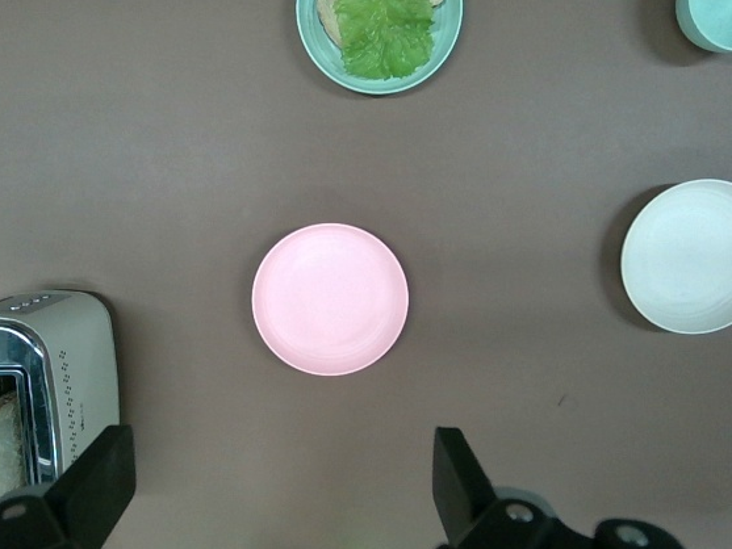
(1) Suppose you drive the end effector forward by 500 millimeters. Would you still come up short of the toaster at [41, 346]? (Y/N)
Solution: N
(2) Checking alignment with the toaster: does the arm go left or right?
Solution: Left
